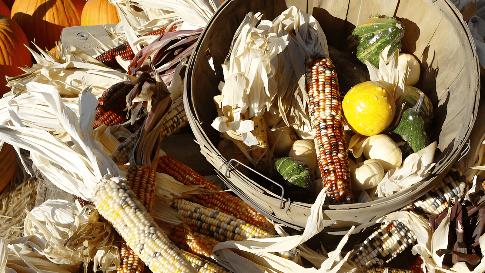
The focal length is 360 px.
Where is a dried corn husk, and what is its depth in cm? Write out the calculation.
Location: (269, 72)
Edges: (237, 134), (299, 10)
Size in the image = sqrt((299 - 237)**2 + (134 - 10)**2) = 139 px
Actual size ~ 19.0 cm
Distance = focal length * actual size / size in the image = 360 * 19.0 / 139 = 49.2 cm
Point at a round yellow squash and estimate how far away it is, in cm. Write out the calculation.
Location: (368, 108)
Edges: (363, 82), (373, 135)
Size in the image = sqrt((373 - 363)**2 + (135 - 82)**2) = 54 px
Actual size ~ 6.9 cm
Distance = focal length * actual size / size in the image = 360 * 6.9 / 54 = 46.0 cm
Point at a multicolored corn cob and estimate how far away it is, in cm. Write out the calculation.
Location: (328, 128)
Edges: (318, 59), (340, 202)
Size in the image = sqrt((340 - 318)**2 + (202 - 59)**2) = 145 px
Actual size ~ 18.7 cm
Distance = focal length * actual size / size in the image = 360 * 18.7 / 145 = 46.4 cm
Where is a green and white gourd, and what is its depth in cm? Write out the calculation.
Location: (378, 37)
Edges: (357, 55), (399, 21)
Size in the image = sqrt((399 - 357)**2 + (55 - 21)**2) = 54 px
Actual size ~ 8.0 cm
Distance = focal length * actual size / size in the image = 360 * 8.0 / 54 = 53.3 cm
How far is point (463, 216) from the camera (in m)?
0.393
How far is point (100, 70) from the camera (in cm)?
60.6
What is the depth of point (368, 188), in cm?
44.5
